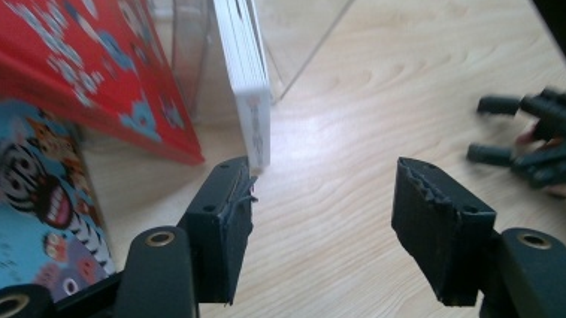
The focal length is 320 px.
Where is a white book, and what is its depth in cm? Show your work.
Location: (239, 32)
Opposite edges: (231, 84), (267, 77)
Apparent size = √((267 - 231)² + (84 - 77)²) = 37 px
Physical size ≈ 1.6 cm
Depth = focal length · physical size / apparent size = 320 · 1.6 / 37 = 13.8 cm
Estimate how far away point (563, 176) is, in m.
0.330
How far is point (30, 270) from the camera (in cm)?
14.1
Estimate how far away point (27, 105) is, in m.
0.182
